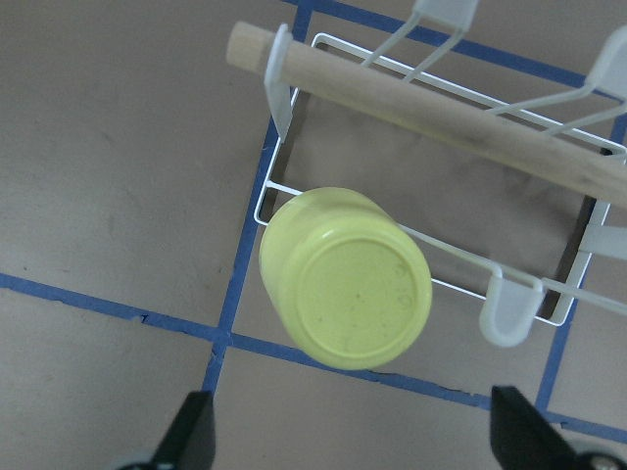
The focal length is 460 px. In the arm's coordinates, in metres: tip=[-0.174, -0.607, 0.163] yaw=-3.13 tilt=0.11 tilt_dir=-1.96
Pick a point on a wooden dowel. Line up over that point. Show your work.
Wooden dowel: pixel (318, 72)
Spot straight below the gripper: (323, 314)
Error right in the picture ≈ -0.010 m
Error up in the picture ≈ 0.107 m
Picture right, in the arm's axes = (cos(yaw), sin(yaw)) = (cos(-3.13), sin(-3.13)) = (-1.000, -0.012)
Picture up, in the arm's axes = (-sin(yaw), cos(yaw)) = (0.012, -1.000)
Move = error right * picture right + error up * picture up = -0.010 * (-1.000, -0.012) + 0.107 * (0.012, -1.000) = (0.011, -0.107) m
New position = tip + move = (-0.174, -0.607) + (0.011, -0.107) = (-0.163, -0.714) m
Length of the move = sqrt(0.011^2 + (-0.107)^2) = 0.108 m
Already lined up (within 0.02 m)? 0.108 >= 0.02, so no
